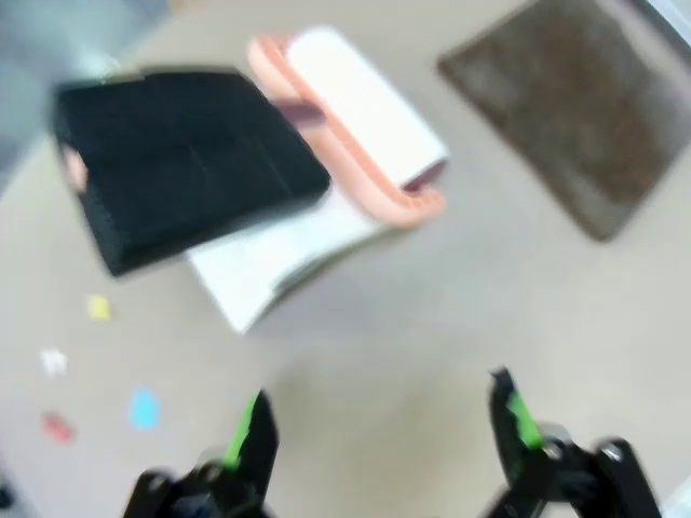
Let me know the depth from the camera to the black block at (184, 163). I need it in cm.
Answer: 11.4
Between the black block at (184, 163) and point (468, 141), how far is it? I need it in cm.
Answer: 18.5
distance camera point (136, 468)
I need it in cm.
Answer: 23.7
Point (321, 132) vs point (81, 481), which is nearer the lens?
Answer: point (321, 132)
